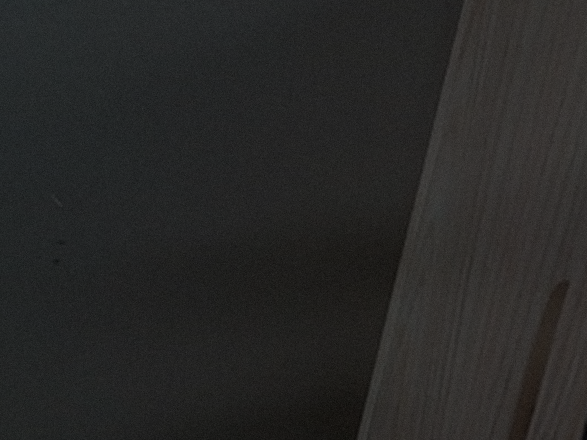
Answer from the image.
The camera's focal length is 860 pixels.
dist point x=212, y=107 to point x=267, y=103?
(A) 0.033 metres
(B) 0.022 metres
(B) 0.022 metres
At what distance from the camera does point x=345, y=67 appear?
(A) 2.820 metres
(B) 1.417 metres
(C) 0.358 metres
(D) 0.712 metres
(C) 0.358 metres
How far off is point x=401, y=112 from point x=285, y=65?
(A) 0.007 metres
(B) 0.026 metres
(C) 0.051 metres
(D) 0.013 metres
(C) 0.051 metres
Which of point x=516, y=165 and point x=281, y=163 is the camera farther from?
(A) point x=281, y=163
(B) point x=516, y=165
(A) point x=281, y=163
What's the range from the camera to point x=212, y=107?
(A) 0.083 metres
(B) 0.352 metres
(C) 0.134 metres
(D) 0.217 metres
(B) 0.352 metres
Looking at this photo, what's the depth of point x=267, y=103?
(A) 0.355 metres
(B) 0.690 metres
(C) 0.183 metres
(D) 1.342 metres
(A) 0.355 metres
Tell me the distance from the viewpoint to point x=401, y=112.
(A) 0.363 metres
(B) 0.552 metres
(A) 0.363 metres
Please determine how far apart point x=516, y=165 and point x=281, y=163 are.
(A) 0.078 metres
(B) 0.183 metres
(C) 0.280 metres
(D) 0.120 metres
(D) 0.120 metres
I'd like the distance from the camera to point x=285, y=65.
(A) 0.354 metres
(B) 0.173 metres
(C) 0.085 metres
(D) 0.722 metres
(A) 0.354 metres
